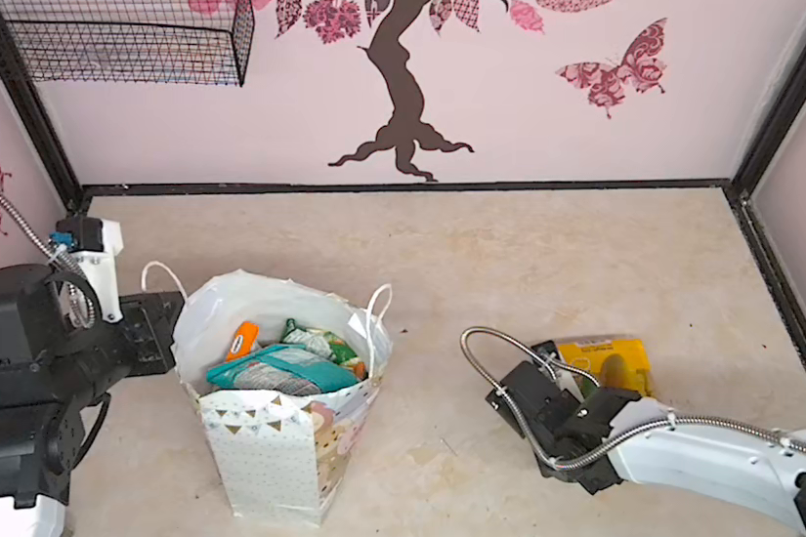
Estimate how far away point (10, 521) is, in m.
0.436
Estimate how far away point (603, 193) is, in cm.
123.9
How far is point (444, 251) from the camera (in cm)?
114.8
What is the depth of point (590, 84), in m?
1.149
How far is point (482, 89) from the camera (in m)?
1.152
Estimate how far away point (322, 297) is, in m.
0.779
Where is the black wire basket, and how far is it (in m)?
(39, 23), 1.228 m
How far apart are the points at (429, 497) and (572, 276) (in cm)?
43.1
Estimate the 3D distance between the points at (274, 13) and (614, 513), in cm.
81.9
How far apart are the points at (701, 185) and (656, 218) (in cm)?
13.7
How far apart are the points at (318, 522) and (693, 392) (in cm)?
53.6
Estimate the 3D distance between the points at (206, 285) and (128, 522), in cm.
33.4
